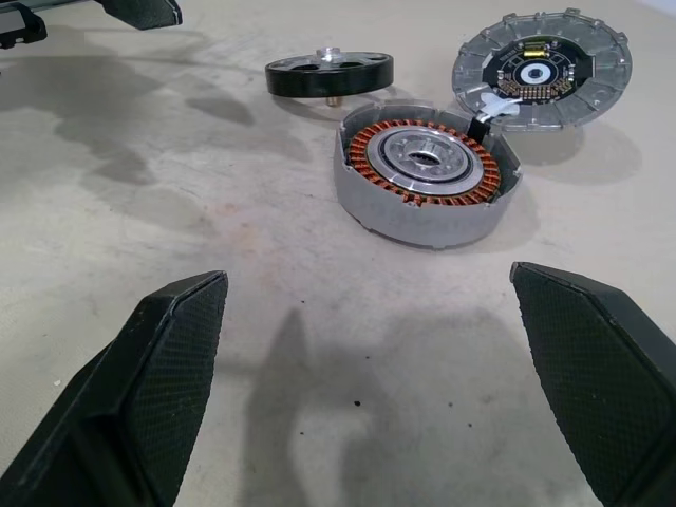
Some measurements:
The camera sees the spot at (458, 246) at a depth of 0.200 metres.
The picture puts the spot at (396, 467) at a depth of 0.134 metres.
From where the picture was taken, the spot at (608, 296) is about 0.074 metres away.
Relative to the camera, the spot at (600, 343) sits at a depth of 0.070 metres.
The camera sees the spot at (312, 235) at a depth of 0.200 metres.
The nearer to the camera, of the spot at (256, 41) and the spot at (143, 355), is the spot at (143, 355).
